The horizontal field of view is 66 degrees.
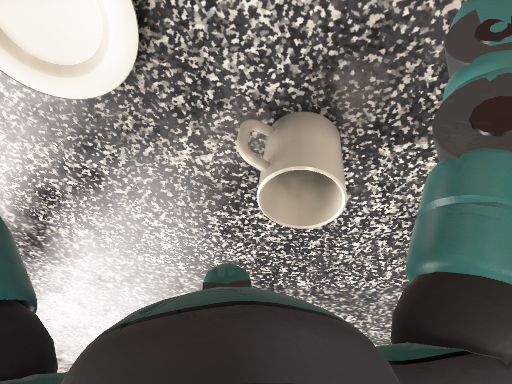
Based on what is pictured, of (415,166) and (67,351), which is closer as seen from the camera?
(415,166)

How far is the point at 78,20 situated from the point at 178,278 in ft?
1.450

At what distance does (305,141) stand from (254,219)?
0.201 meters

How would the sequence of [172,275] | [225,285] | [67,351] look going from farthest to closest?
[67,351], [172,275], [225,285]

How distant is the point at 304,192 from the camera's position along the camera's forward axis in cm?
43.7

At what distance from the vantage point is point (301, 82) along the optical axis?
1.284 feet

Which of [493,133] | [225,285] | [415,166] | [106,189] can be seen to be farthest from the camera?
[106,189]

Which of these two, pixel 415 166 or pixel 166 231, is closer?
pixel 415 166

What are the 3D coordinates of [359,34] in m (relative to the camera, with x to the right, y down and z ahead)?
(0.093, -0.142, 0.352)

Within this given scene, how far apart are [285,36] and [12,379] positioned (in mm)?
356

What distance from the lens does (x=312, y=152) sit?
36.1 cm

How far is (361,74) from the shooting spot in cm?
37.9

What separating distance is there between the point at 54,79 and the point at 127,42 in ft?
0.322

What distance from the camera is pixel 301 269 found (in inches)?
24.49

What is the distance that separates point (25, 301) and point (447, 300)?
2.60 inches

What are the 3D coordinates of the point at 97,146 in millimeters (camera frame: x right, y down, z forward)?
(-194, -56, 480)

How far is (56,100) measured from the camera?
0.437m

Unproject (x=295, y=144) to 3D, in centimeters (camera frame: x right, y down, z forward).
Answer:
(3.7, -4.5, 37.1)

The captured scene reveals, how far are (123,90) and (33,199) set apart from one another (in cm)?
26.0

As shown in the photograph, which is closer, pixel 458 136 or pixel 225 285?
pixel 458 136

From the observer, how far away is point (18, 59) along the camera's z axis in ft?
1.289

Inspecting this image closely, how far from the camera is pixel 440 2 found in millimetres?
327

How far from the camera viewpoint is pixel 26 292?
0.204ft
